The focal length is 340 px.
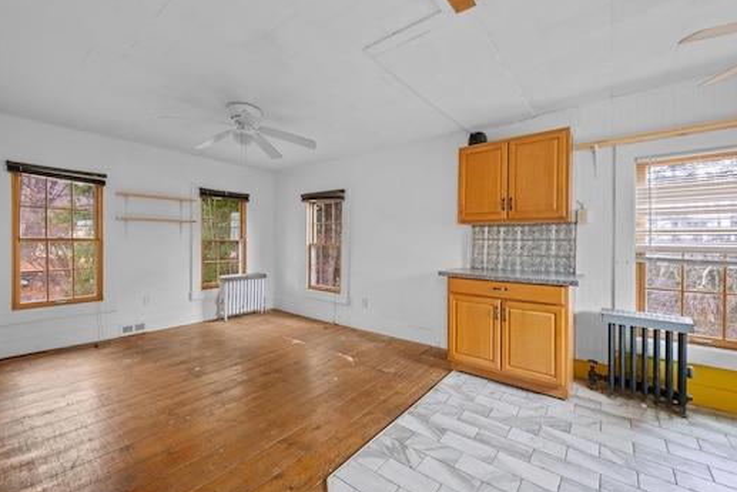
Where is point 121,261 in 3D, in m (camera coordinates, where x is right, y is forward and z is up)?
(-3.16, 4.17, -0.20)

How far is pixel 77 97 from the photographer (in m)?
2.90

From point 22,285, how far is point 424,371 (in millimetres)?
4357

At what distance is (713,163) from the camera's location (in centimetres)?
277

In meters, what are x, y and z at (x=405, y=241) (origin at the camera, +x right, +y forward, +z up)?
(0.46, 4.44, 0.05)

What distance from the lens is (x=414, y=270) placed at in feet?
14.3

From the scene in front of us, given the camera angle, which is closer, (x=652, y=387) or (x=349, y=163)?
(x=652, y=387)

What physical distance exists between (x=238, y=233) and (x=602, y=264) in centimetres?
489

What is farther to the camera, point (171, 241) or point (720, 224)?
point (171, 241)

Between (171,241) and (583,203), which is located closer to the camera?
(583,203)

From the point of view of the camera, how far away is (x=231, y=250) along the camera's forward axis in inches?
216

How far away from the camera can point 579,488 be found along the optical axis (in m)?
1.83

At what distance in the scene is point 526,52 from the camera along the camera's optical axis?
231cm

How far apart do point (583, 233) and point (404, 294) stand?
2072mm

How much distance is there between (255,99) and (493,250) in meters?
2.80

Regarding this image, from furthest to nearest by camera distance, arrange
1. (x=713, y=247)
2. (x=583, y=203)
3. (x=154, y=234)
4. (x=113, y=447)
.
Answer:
(x=154, y=234) > (x=583, y=203) > (x=713, y=247) > (x=113, y=447)

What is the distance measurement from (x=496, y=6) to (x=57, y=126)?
455cm

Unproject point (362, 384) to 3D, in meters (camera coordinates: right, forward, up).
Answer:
(-0.06, 3.03, -1.22)

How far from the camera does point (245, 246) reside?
561 centimetres

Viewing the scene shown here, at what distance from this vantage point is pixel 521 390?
2997 millimetres

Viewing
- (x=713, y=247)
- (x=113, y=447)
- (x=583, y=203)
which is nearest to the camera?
(x=113, y=447)

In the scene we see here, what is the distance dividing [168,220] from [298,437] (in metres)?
3.70

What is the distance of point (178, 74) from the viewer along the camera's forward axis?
2483mm
